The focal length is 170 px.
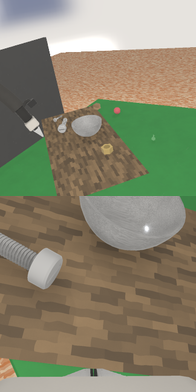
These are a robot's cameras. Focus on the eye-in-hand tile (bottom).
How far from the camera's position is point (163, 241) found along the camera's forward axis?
0.188 metres

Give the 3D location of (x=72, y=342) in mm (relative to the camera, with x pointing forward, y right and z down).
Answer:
(163, -25, 47)

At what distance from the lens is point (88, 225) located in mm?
232

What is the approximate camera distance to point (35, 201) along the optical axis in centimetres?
22.2

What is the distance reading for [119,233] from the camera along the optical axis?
0.169 metres

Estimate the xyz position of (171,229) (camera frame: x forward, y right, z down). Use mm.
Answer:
(213, 91, -80)

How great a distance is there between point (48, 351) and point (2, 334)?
0.143 ft

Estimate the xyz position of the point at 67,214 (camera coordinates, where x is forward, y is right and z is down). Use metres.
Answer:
(0.230, -0.043, -0.110)

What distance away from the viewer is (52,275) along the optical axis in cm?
16.7

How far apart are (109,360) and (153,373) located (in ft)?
0.161

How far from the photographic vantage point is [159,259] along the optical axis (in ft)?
0.804

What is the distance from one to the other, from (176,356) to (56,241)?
19.4 centimetres

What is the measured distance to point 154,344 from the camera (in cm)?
18.8

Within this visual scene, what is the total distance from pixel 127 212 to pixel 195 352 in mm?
213

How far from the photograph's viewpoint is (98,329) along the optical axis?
0.175 m

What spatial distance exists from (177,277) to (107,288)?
4.36 inches

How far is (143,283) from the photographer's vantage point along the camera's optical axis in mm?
218
